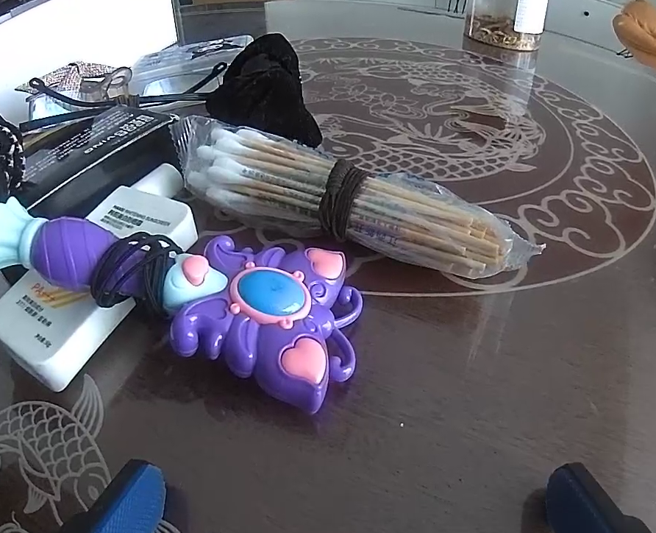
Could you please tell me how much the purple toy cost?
The photo can't show how much the purple toy cost.
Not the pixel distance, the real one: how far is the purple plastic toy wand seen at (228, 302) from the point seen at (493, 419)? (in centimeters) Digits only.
9.3
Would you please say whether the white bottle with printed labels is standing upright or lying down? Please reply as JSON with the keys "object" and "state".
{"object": "white bottle", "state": "lying down"}
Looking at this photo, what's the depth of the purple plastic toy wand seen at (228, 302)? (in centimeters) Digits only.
14.1
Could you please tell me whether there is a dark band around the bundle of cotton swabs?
Yes, there is.
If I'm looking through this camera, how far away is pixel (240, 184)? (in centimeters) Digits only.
18.6
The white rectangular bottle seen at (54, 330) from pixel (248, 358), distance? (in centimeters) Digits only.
7.8
